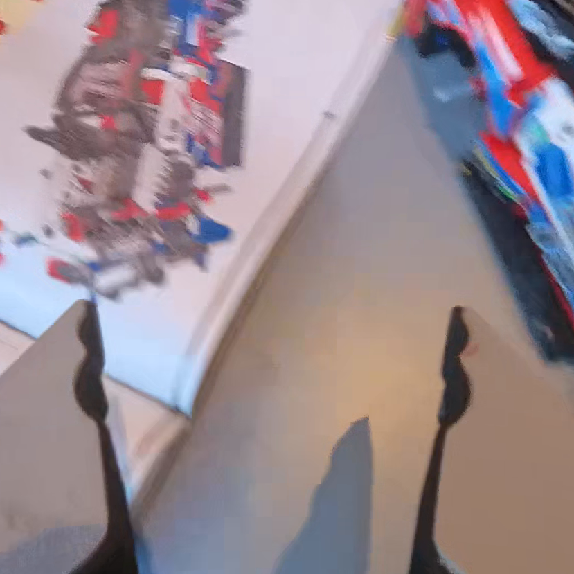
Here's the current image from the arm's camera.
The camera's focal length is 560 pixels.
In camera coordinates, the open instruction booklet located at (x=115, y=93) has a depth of 26.9 cm.
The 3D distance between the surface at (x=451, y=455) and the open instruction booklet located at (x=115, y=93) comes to 24.2 cm.
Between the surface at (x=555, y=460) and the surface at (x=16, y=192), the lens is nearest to the surface at (x=555, y=460).
